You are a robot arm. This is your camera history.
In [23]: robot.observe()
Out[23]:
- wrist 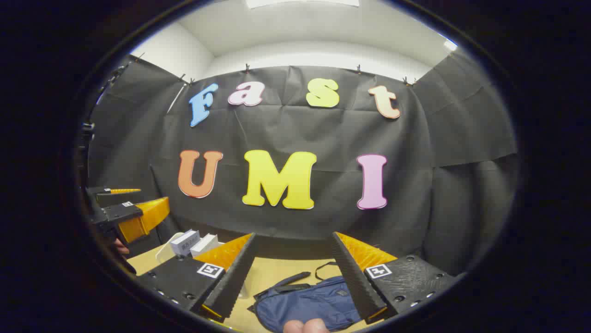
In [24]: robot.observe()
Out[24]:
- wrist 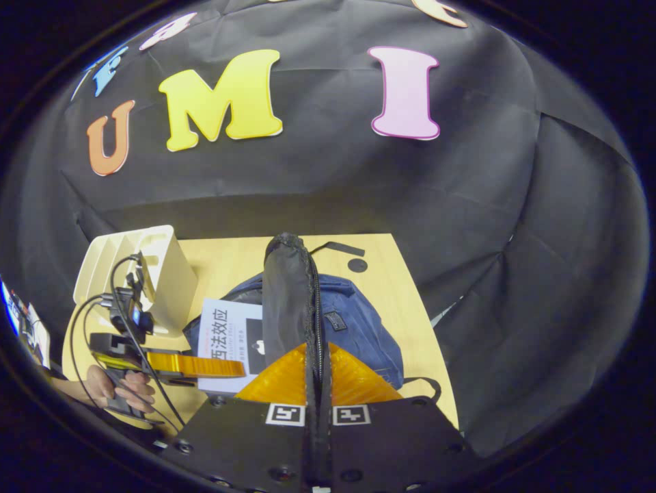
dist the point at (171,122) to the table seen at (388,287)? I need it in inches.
32.9 inches

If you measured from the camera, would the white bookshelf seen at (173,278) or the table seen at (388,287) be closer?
the white bookshelf

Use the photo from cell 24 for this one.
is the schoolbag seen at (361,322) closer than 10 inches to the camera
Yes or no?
no

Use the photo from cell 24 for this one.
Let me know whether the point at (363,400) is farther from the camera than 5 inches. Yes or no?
no

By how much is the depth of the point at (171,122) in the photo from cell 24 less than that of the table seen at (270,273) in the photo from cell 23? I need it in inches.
6.8 inches

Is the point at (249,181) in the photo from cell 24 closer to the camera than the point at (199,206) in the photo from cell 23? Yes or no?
yes

